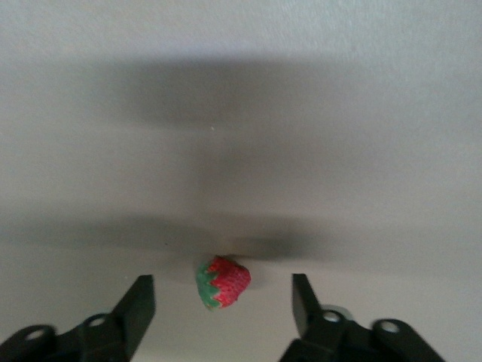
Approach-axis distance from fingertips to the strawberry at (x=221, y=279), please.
2.0 cm
